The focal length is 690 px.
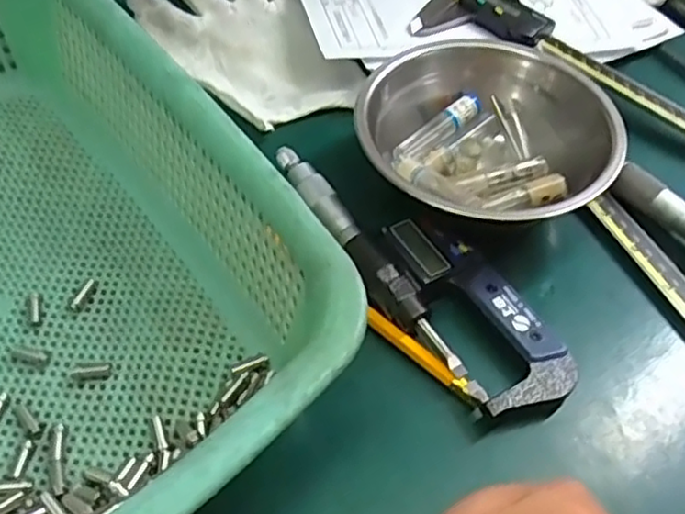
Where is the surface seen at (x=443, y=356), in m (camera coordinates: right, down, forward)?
(0.044, 0.044, 0.301)

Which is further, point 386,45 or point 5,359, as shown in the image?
point 386,45

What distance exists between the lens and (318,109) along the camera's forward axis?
0.396 meters

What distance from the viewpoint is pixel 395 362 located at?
311 millimetres

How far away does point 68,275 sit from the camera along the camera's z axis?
32.8 cm

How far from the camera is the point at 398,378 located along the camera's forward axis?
30.7 cm

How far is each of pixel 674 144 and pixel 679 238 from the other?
7.5 centimetres

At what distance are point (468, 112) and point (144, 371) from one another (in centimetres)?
21.6

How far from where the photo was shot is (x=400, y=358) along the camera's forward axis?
1.020 feet

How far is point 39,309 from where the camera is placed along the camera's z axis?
1.037ft

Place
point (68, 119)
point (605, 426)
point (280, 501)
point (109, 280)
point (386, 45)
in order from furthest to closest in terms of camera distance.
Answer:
point (386, 45) → point (68, 119) → point (109, 280) → point (605, 426) → point (280, 501)

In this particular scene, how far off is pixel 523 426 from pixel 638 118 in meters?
0.209

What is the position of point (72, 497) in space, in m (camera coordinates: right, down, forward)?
(-0.101, 0.090, 0.256)

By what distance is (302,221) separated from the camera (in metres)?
0.259

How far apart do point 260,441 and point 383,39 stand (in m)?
0.281

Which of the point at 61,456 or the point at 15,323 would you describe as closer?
the point at 61,456

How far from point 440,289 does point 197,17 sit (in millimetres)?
253

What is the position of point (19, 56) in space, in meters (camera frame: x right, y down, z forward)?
(-0.173, -0.108, 0.368)

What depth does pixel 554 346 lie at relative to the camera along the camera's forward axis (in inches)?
11.86

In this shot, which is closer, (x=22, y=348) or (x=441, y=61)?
(x=22, y=348)

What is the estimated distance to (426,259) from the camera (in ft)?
1.054

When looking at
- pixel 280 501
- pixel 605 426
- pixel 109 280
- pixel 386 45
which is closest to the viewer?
pixel 280 501

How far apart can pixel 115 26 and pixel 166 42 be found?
0.117m
